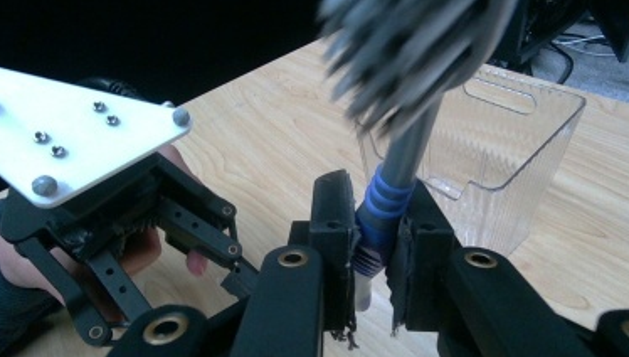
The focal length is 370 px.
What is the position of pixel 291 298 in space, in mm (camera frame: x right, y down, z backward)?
(-4, 20, -61)

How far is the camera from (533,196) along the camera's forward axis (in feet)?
0.74

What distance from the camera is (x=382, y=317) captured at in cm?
25.0

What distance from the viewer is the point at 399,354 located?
0.23 meters

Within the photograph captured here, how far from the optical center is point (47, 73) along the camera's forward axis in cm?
71.3

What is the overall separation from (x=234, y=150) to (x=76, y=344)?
23.9cm

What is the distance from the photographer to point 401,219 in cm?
8.6

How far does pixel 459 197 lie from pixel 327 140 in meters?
0.24

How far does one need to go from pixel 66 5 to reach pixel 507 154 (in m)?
0.80

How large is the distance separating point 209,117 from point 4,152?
401 millimetres

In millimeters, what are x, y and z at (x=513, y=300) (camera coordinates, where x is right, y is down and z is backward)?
(33, 20, -58)

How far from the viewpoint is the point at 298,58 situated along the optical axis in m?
0.60

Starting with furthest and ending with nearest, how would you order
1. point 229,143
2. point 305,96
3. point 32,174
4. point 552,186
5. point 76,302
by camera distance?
point 305,96 → point 229,143 → point 552,186 → point 76,302 → point 32,174

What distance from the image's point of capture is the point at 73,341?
0.932ft

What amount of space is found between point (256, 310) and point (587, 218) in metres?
0.32

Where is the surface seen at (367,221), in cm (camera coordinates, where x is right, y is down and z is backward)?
(1.3, 1.0, -8.8)

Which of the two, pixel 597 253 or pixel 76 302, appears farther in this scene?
pixel 597 253

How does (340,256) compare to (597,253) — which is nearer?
(340,256)

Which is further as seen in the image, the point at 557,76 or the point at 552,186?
the point at 557,76

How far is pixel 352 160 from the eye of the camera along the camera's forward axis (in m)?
0.38

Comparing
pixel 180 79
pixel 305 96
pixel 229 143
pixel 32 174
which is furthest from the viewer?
pixel 180 79

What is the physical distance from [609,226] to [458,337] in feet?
0.91

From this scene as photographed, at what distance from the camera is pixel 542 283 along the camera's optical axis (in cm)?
24.5
